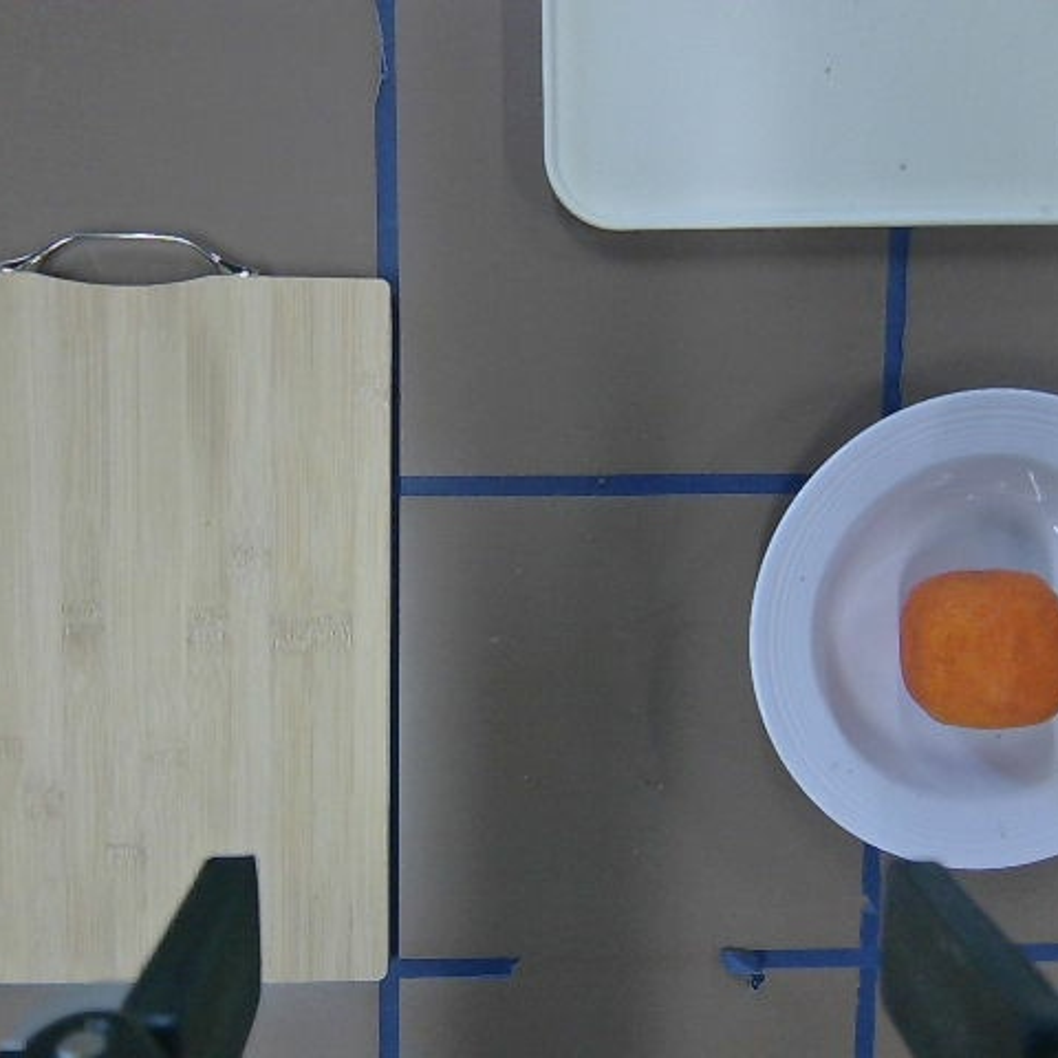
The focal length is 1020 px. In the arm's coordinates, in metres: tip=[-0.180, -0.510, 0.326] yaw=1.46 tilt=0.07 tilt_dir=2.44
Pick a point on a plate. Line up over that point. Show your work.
Plate: pixel (984, 479)
Spot straight below the gripper: (481, 618)
Error right in the image ≈ 0.233 m
Error up in the image ≈ 0.061 m
Image right, in the arm's axes = (cos(yaw), sin(yaw)) = (cos(1.46), sin(1.46)) = (0.111, 0.994)
Image up, in the arm's axes = (-sin(yaw), cos(yaw)) = (-0.994, 0.111)
Move = error right × image right + error up × image up = 0.233 × (0.111, 0.994) + 0.061 × (-0.994, 0.111) = (-0.035, 0.238) m
New position = tip + move = (-0.180, -0.510) + (-0.035, 0.238) = (-0.215, -0.272) m
Length of the move = √((-0.035)² + 0.238²) = 0.241 m
Lined up before moving (within 0.02 m)? 0.241 ≥ 0.02, so no
